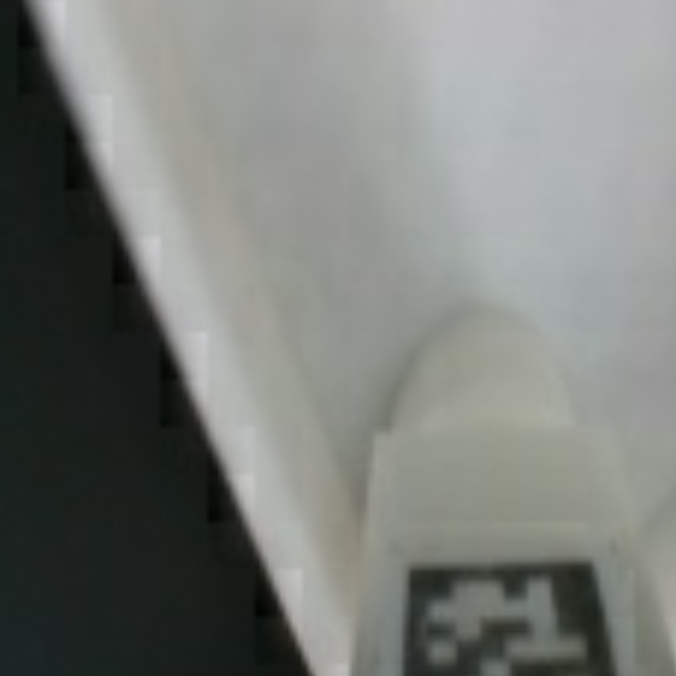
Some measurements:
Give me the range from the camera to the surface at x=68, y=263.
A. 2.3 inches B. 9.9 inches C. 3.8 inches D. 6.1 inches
D
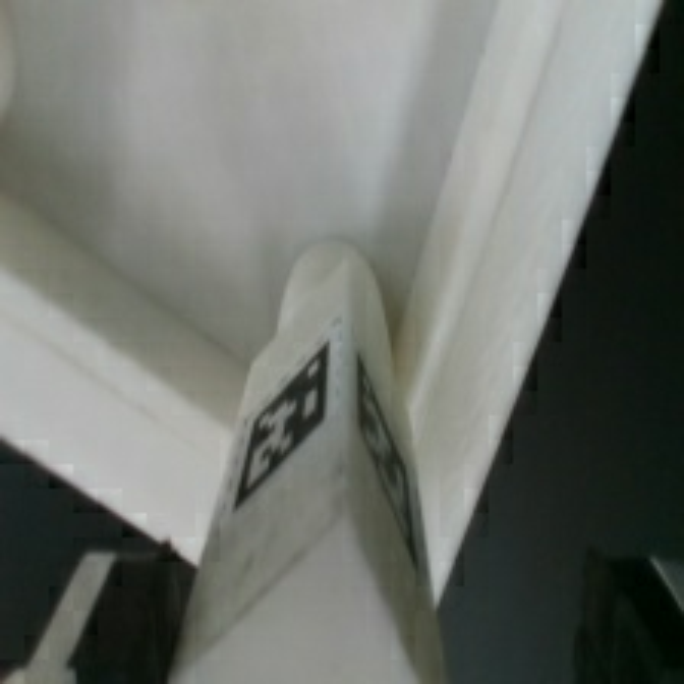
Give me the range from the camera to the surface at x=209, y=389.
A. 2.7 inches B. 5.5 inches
B
